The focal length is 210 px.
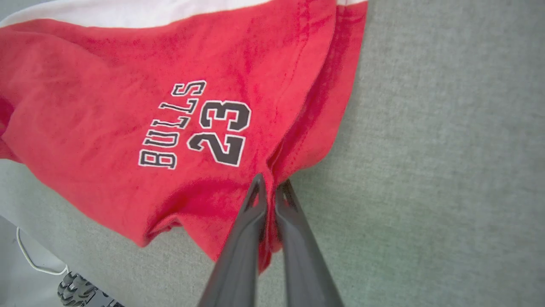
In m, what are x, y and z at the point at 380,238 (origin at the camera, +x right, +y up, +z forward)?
(0.055, -0.043, 0.105)

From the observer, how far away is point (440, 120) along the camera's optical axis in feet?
0.333

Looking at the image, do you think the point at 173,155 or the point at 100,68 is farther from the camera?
the point at 100,68

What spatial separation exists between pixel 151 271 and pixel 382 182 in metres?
0.165

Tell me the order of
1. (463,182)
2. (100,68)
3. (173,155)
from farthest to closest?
1. (100,68)
2. (173,155)
3. (463,182)

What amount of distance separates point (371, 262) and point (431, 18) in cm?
13.3

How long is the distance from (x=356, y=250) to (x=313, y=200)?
0.034 m

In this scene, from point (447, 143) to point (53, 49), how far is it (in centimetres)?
29.4

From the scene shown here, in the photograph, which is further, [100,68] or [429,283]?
[100,68]

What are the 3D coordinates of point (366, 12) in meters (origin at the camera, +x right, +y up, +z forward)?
(0.051, 0.077, 0.112)

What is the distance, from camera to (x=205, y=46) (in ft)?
0.425

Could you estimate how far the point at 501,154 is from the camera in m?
0.094

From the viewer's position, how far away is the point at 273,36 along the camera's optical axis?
11.4cm

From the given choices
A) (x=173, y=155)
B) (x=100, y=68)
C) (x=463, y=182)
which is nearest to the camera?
(x=463, y=182)

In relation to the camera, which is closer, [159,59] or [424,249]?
[424,249]

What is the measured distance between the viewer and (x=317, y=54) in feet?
0.341

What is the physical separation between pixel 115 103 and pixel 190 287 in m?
0.138

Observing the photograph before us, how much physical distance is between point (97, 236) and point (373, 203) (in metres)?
0.210

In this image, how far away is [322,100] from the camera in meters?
0.106

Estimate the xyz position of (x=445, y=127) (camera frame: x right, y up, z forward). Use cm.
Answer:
(8.5, 1.3, 10.1)

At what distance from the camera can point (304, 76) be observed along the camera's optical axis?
0.341 ft

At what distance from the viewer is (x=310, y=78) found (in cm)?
10.2

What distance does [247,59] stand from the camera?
4.72 inches
